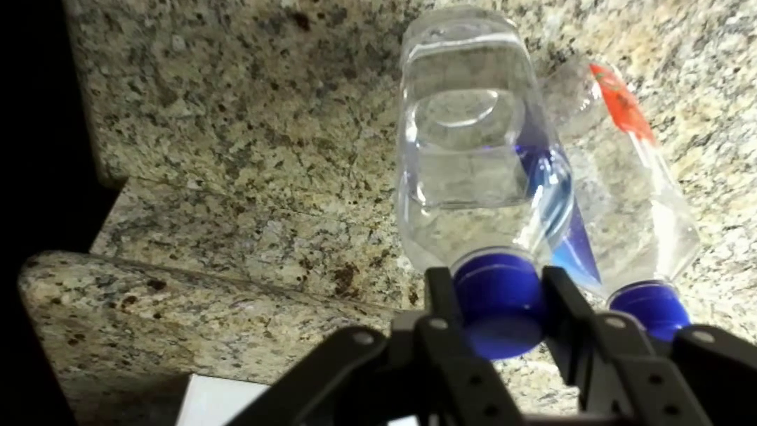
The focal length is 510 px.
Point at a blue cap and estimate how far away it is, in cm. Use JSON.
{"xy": [498, 289], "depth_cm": 15.6}
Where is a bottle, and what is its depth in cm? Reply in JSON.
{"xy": [485, 199], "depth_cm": 18.2}
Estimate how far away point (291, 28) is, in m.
0.298
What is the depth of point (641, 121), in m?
0.277
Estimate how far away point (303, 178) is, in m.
0.385
